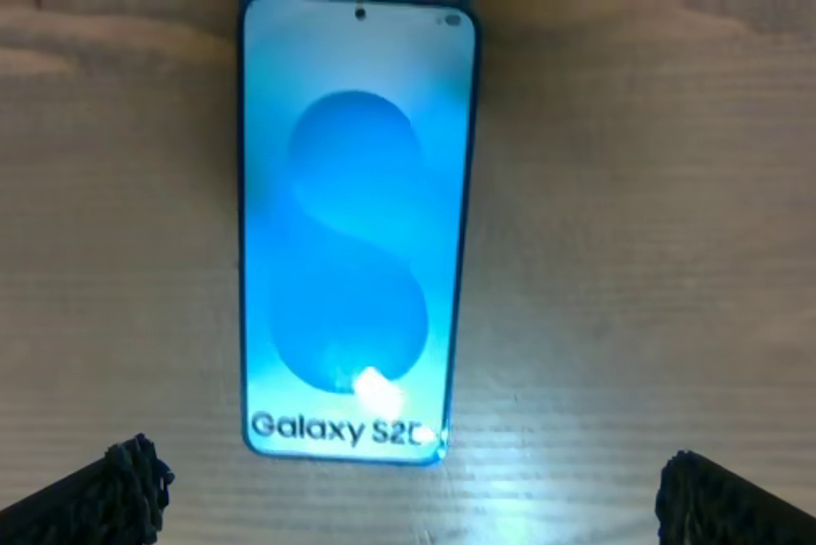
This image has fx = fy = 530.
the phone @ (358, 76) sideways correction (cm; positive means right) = -1.5
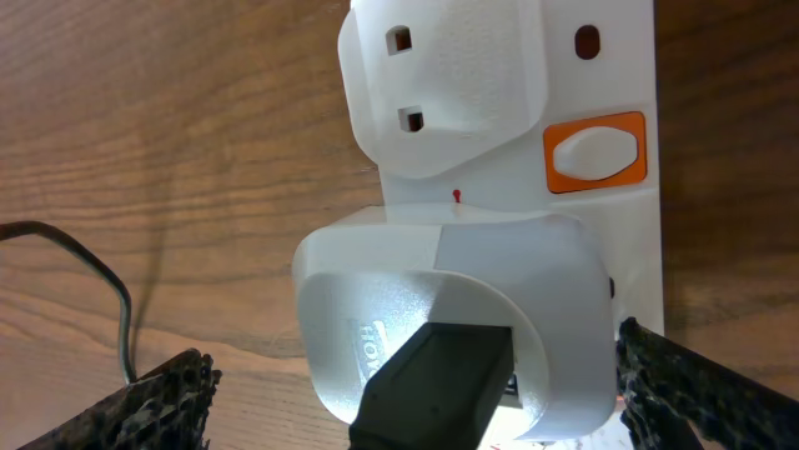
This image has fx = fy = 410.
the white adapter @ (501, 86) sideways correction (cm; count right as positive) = +2.3
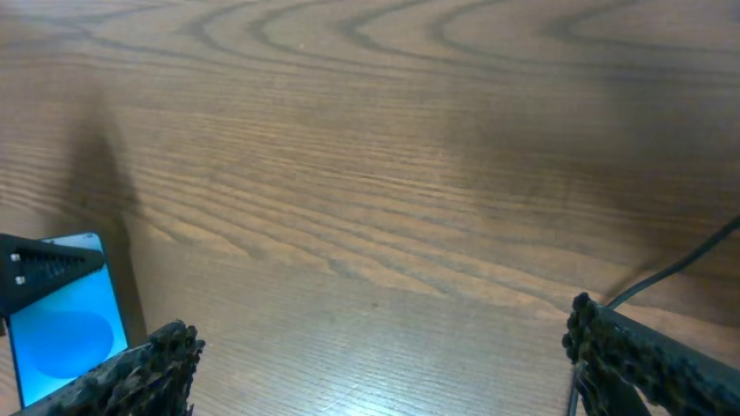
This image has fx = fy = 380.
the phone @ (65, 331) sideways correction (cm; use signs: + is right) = -24.5
